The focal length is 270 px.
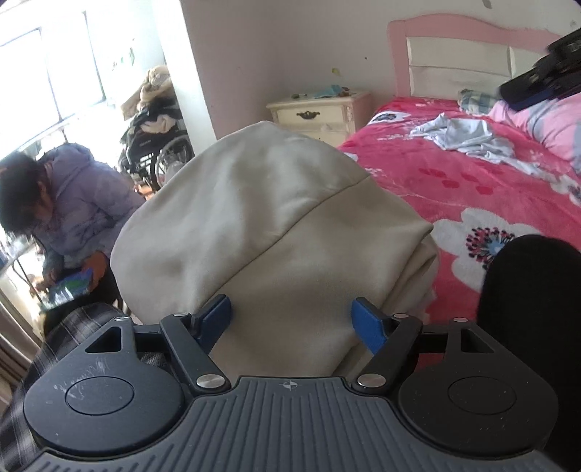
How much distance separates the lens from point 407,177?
0.574 meters

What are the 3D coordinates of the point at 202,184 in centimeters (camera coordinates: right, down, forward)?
(-8.0, -4.8, 23.0)

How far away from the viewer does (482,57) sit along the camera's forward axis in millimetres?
933

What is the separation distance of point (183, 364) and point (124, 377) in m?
0.018

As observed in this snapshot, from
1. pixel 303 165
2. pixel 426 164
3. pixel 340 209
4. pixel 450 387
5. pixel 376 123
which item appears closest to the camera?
pixel 450 387

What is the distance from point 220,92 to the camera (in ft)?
4.490

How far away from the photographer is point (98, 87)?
1980 millimetres

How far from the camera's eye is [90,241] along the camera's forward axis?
696mm

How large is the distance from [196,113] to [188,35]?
48.7 centimetres

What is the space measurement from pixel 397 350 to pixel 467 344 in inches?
1.23

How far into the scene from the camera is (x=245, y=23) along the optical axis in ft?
4.335

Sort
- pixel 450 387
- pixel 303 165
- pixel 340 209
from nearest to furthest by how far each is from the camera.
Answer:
pixel 450 387 → pixel 340 209 → pixel 303 165

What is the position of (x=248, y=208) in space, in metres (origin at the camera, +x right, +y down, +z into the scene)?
(-0.031, -0.021, 0.189)

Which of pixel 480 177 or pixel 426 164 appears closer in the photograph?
pixel 480 177

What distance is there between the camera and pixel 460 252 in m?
0.353

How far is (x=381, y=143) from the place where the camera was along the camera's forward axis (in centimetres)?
78.1

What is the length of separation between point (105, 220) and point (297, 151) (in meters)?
0.777

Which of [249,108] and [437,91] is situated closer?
[437,91]

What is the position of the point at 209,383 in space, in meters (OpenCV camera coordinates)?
(-0.021, 0.037, 0.060)

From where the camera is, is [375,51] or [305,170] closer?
[305,170]

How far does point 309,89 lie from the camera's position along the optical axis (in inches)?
67.65

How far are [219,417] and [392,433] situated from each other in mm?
37

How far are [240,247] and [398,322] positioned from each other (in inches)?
4.09
